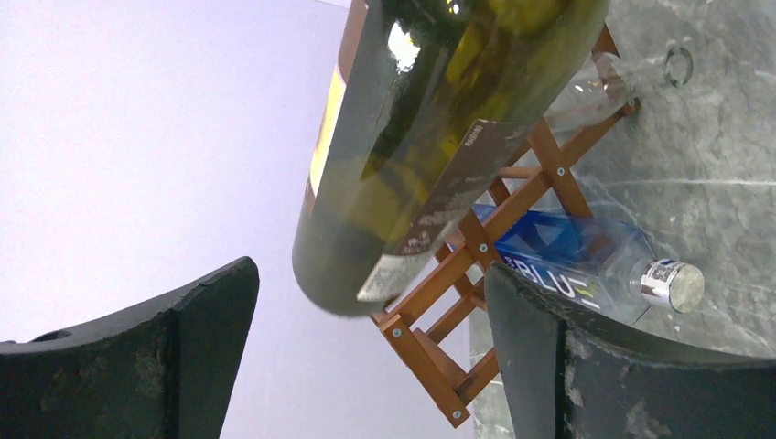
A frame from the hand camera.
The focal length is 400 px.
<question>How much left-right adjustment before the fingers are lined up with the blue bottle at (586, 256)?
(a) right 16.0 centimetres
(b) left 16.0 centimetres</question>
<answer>a</answer>
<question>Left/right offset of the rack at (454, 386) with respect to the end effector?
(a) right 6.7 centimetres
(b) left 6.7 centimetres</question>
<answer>a</answer>
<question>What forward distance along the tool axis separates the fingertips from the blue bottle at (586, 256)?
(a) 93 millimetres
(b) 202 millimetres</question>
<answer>a</answer>
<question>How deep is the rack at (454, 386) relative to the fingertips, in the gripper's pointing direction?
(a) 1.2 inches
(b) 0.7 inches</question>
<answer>a</answer>
